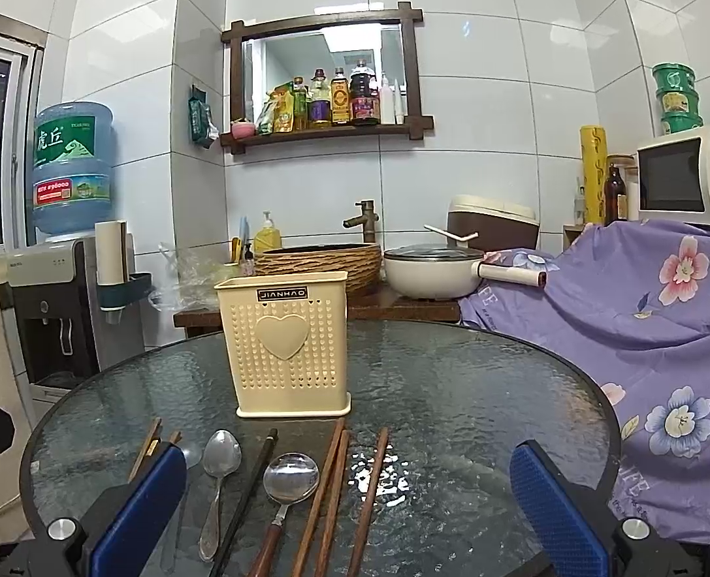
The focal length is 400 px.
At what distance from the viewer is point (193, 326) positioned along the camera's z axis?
1141 millimetres

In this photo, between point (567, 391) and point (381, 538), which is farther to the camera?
point (567, 391)

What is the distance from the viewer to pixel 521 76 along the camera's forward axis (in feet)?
4.322

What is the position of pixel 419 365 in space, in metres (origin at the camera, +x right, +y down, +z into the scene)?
(0.099, 0.116, 0.602)

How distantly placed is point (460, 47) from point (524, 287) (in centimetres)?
100.5

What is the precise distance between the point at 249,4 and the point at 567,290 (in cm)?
161.4

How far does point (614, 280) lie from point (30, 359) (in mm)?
1683

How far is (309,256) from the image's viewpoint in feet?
3.479

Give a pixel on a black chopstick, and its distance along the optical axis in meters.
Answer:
[239,513], 0.270 meters

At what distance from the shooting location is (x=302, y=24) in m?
1.317

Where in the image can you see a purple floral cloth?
[706, 363]

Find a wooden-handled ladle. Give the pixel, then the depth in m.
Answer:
[260,567], 0.211 m

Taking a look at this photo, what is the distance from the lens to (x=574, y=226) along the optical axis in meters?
1.330

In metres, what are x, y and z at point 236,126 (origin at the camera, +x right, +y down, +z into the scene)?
(-0.426, -0.600, 1.352)

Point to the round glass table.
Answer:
(477, 376)

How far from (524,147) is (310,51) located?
2.943ft

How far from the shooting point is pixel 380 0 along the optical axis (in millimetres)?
1316

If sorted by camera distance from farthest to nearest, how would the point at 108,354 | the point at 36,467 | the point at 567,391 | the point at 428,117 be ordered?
1. the point at 428,117
2. the point at 108,354
3. the point at 567,391
4. the point at 36,467

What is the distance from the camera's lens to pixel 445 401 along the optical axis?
469 mm

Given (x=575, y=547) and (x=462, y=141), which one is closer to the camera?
(x=575, y=547)

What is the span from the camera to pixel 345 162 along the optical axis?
1.439m

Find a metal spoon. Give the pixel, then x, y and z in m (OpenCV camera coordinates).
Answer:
(217, 487), at (-0.118, 0.169, 0.302)

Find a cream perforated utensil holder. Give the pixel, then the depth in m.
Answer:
(289,350), 0.430 m
